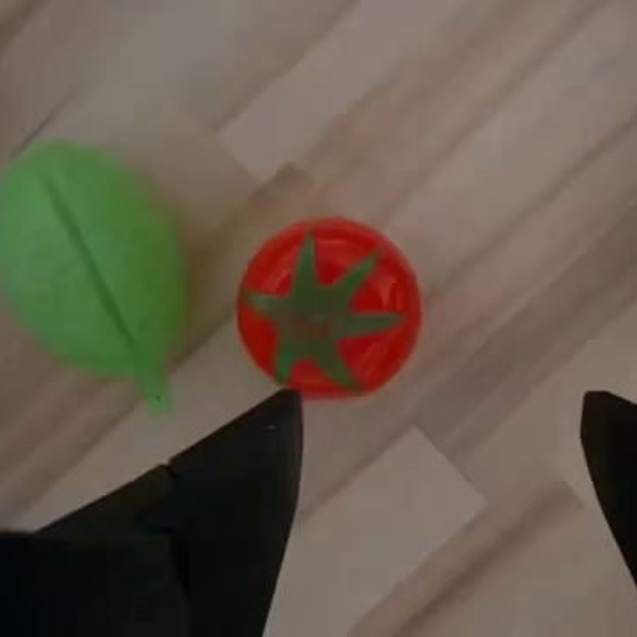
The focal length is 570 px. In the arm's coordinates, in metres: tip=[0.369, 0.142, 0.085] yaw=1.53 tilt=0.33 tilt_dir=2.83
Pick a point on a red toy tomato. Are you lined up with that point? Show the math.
Red toy tomato: at (328, 308)
Spot straight below the gripper: (397, 368)
Error right in the image ≈ -0.024 m
Error up in the image ≈ 0.022 m
Image right, in the arm's axes = (cos(yaw), sin(yaw)) = (cos(1.53), sin(1.53)) = (0.041, 0.999)
Image up, in the arm's axes = (-sin(yaw), cos(yaw)) = (-0.999, 0.041)
Move = error right × image right + error up × image up = -0.024 × (0.041, 0.999) + 0.022 × (-0.999, 0.041) = (-0.023, -0.023) m
New position = tip + move = (0.369, 0.142) + (-0.023, -0.023) = (0.346, 0.119) m
Distance to move = √((-0.023)² + (-0.023)²) = 0.033 m
Lined up (within 0.02 m)? 0.033 ≥ 0.02, so no
